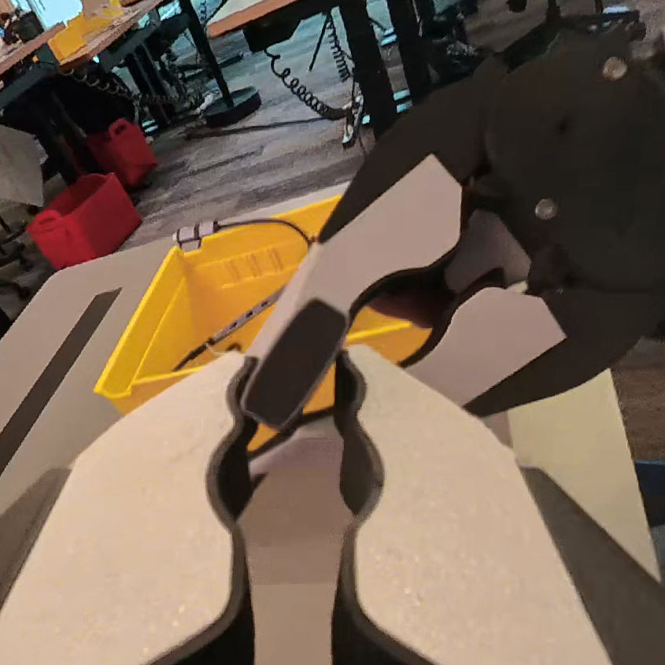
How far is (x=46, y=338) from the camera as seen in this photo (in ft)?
2.727

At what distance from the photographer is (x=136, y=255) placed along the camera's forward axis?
0.945 metres

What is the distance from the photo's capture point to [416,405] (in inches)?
4.23

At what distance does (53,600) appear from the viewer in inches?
2.68

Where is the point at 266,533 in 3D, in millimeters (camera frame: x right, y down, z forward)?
(-50, 148, 439)

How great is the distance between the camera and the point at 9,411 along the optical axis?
711 mm

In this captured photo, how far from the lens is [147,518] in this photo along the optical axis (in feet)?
0.265

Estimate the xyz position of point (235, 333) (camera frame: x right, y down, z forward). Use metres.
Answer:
(-0.097, 0.007, 0.614)

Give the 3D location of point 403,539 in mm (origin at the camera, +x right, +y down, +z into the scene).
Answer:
(9, 27, 79)

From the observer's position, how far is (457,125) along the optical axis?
7.46 inches

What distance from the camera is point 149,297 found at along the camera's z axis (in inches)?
22.52

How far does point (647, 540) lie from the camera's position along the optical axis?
0.348m
